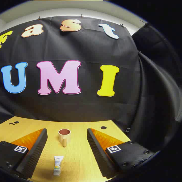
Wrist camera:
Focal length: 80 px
How much more depth does the surface at column 68, row 106 have than the cream cup at column 64, row 136 in centimetres? -> 28.6
How much more depth does the surface at column 129, row 92 have than the surface at column 97, row 55 in centimetres? -> 13.4
How much more depth does the surface at column 87, row 111 have than the surface at column 51, row 145 in centimetres? -> 36.9
What's the distance to the surface at column 111, row 110 from the camera position in centimetres? -> 77.3
Report the depth value at the surface at column 93, row 99. Give it in centimetres. -> 70.8
